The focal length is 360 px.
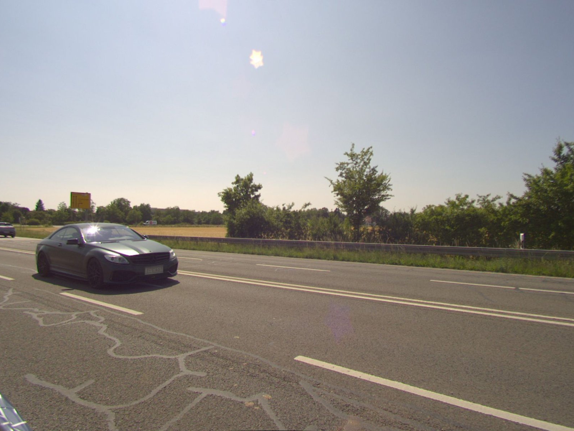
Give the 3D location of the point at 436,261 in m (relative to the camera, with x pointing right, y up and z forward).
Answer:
(5.70, -1.69, 13.91)

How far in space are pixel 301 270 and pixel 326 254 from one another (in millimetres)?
5213

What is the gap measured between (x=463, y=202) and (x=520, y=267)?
24.2 feet

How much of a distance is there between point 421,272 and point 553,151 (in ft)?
31.6

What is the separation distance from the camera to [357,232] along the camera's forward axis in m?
21.8

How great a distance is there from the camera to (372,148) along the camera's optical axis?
21.3 m

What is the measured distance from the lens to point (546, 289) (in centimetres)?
834

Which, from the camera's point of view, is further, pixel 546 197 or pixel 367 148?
pixel 367 148

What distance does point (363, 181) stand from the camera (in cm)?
2274

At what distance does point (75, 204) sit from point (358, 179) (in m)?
33.5

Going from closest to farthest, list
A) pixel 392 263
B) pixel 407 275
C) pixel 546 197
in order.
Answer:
1. pixel 407 275
2. pixel 392 263
3. pixel 546 197

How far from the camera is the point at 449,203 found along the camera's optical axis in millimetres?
19141

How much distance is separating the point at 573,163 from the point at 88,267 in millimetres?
19269

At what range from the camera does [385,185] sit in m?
21.9

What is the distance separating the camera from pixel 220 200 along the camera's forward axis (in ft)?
87.5

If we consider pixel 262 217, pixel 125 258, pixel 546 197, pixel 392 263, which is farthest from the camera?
pixel 262 217

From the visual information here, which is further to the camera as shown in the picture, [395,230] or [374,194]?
[374,194]

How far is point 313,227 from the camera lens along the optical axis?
23.9 meters

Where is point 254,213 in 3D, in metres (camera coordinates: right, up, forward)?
(-2.23, 0.15, 24.06)

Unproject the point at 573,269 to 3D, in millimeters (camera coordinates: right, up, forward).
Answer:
(8836, -1631, 11383)

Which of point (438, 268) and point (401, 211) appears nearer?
point (438, 268)

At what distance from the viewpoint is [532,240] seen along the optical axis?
1668 cm

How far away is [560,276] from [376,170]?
39.2 feet
